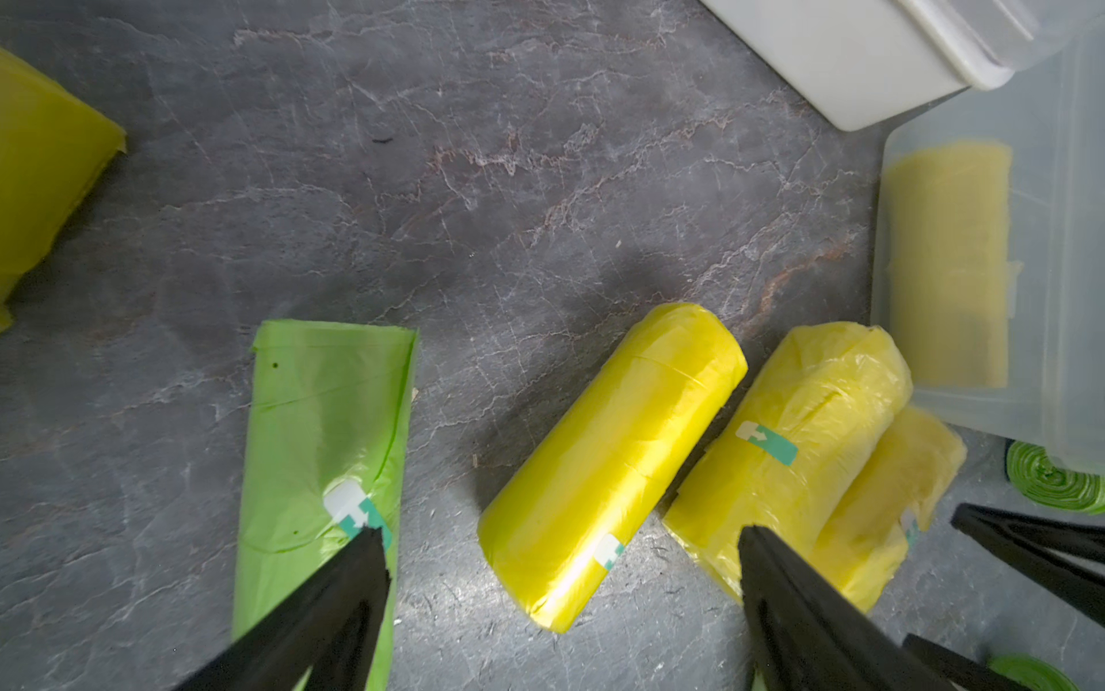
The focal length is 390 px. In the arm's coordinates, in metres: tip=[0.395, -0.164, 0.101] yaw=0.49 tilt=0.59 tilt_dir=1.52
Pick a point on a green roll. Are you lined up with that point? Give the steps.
Green roll: pixel (323, 430)
Spot straight below the gripper: (495, 457)
Gap right in the image ≈ -0.061 m
Gap up in the image ≈ 0.024 m
Image right, in the arm's axes = (cos(yaw), sin(yaw)) = (cos(0.49), sin(0.49)) = (0.882, 0.471)
Image up, in the arm's axes = (-sin(yaw), cos(yaw)) = (-0.471, 0.882)
Move = gap right × image right + gap up × image up = -0.061 × (0.882, 0.471) + 0.024 × (-0.471, 0.882) = (-0.065, -0.008) m
New position = tip + move = (0.395, -0.164) + (-0.065, -0.008) = (0.330, -0.172) m
Distance to move = √((-0.065)² + (-0.008)²) = 0.065 m
Lined up (within 0.02 m)? 0.065 ≥ 0.02, so no
